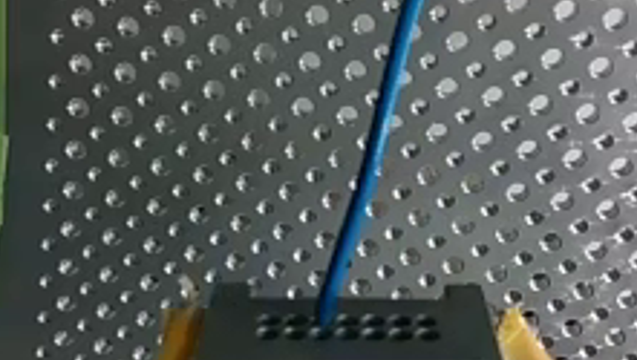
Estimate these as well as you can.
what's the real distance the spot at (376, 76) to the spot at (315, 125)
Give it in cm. It comes to 3.5 cm.
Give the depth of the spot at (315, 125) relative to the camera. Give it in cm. That's 38.4 cm.
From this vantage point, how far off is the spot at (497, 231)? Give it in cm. Depth: 39.1 cm.
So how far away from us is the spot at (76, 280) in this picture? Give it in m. Approximately 0.422 m.
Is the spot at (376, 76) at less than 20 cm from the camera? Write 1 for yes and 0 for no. 0
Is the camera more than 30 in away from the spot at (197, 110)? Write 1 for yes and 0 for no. 0
